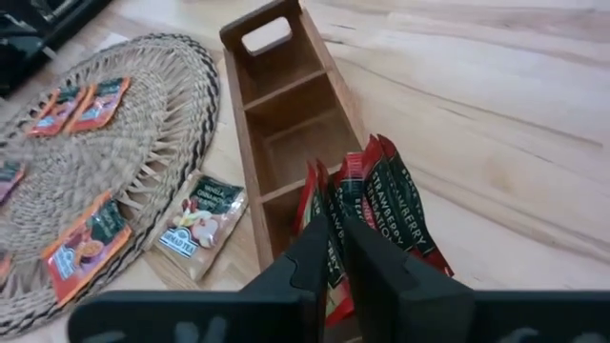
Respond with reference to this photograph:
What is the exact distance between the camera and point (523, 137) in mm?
194

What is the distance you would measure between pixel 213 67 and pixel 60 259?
228 mm

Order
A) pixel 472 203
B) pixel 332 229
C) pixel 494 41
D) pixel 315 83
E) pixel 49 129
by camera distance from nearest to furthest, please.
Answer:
pixel 332 229 → pixel 472 203 → pixel 315 83 → pixel 494 41 → pixel 49 129

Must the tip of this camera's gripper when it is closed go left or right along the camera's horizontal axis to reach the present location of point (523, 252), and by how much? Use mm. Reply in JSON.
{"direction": "right", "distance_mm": 106}

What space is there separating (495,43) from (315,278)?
10.01 inches

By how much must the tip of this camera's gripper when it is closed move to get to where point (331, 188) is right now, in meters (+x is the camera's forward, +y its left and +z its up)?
(0.034, -0.001, 0.011)

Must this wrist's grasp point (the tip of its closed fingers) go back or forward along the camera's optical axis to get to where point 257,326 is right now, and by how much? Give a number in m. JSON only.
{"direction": "back", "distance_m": 0.072}

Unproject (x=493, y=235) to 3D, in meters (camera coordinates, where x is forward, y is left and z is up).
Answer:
(0.173, -0.105, -0.035)

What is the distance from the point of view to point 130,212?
0.870ft

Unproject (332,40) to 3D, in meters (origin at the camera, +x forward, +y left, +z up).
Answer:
(0.299, -0.025, 0.128)

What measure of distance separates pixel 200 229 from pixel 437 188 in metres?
0.17

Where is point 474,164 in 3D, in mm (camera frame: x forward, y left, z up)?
(196, -107, 5)

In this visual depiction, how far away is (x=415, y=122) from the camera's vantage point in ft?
0.74

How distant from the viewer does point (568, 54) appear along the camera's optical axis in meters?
0.21

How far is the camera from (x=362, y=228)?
0.09 metres

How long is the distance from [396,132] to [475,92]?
6.2 cm

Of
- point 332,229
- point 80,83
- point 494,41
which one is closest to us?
point 332,229

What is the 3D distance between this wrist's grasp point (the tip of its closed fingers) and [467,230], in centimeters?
10.9

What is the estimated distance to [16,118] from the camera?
1.402ft

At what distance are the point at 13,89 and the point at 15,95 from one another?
25 mm

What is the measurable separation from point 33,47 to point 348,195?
0.62m

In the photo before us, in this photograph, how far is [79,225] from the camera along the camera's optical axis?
267 millimetres

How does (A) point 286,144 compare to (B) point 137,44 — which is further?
(B) point 137,44

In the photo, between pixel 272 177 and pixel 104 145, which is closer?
pixel 272 177

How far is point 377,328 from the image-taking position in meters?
0.07

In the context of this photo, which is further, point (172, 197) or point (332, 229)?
point (172, 197)

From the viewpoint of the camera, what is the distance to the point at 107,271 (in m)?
0.24
